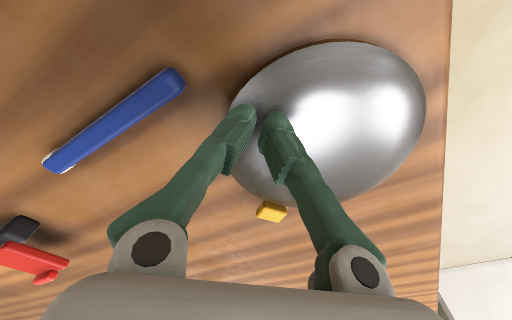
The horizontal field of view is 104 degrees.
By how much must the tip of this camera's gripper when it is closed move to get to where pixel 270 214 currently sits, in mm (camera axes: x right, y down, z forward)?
(14, 77, 67)

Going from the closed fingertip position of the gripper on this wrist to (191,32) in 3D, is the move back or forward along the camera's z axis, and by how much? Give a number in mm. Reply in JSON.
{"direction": "back", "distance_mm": 18}

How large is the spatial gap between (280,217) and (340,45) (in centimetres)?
15.5

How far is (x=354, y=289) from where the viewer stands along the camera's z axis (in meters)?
0.058

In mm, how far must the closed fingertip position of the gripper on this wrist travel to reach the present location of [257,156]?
27

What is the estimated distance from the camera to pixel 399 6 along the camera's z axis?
0.354 feet

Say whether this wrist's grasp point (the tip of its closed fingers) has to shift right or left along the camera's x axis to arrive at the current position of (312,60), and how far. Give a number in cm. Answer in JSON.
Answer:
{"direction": "right", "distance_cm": 3.1}

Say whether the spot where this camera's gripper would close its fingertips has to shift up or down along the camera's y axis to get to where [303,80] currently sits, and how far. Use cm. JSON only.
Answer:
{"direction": "up", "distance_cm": 2.5}

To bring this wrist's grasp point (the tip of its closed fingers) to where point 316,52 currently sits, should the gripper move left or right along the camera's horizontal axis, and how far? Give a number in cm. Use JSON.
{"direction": "right", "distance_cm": 3.3}

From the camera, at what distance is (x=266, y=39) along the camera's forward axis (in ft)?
0.389

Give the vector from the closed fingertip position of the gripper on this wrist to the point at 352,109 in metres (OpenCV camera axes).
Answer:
(0.060, -0.009, -0.008)

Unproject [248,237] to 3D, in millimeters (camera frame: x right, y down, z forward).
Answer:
(-10, 107, 277)

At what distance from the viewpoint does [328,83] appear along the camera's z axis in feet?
0.387

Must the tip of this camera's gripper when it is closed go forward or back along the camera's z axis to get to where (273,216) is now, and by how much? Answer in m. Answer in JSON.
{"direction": "forward", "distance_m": 0.069}

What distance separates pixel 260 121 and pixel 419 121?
0.361ft

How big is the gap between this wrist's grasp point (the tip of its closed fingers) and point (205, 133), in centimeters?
5.1

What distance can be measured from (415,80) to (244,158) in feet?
0.401

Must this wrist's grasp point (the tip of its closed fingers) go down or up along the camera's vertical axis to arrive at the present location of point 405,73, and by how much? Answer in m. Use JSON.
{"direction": "up", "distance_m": 0.029}

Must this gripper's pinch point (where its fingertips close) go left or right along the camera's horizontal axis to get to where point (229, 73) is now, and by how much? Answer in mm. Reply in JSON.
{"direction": "left", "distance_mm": 18}

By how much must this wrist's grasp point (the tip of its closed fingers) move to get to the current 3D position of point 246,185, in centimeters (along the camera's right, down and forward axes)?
(-0.9, 4.6, 4.9)
